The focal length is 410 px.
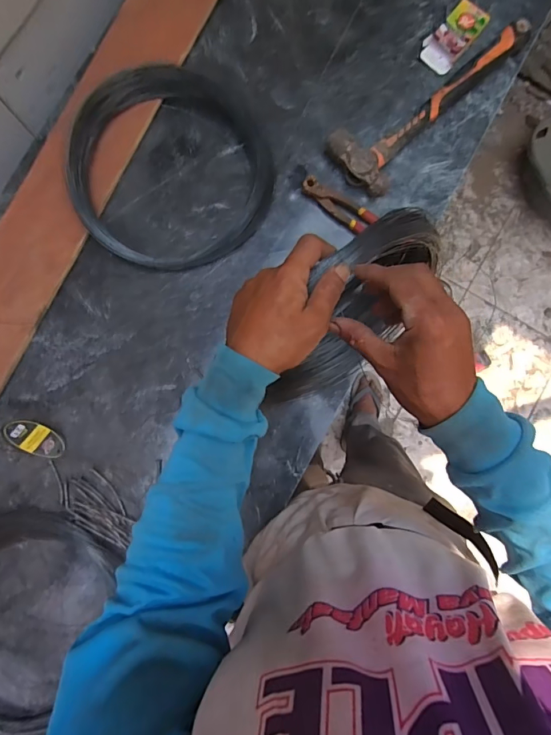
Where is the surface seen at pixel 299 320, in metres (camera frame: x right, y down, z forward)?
(0.018, -0.035, 0.309)

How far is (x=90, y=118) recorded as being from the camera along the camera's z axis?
1.923 feet

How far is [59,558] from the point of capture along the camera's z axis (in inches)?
23.03

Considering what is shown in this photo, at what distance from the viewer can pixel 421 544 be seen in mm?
390

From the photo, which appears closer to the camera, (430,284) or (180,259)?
(430,284)

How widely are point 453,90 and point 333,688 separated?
750 millimetres

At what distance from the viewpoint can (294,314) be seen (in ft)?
1.009

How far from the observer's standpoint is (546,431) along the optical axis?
4.394 feet

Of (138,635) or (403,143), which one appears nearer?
(138,635)

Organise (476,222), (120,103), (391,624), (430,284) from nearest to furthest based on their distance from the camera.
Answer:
(391,624) < (430,284) < (120,103) < (476,222)

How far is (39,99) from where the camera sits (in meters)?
0.725

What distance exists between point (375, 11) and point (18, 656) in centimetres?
111.4

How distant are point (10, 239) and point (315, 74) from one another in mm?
534

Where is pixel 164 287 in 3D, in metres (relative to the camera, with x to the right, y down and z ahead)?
(-0.170, -0.122, 0.624)

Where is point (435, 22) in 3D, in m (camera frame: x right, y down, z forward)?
(0.252, -0.543, 0.640)

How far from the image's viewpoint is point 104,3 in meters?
0.703

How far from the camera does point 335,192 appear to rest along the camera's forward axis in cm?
63.2

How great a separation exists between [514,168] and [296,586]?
5.189ft

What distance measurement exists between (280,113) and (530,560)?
0.663 m

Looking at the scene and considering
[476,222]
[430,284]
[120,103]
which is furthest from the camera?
[476,222]

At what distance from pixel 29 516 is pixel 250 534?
321mm

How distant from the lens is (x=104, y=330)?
615 mm

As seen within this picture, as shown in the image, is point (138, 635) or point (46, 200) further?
point (46, 200)
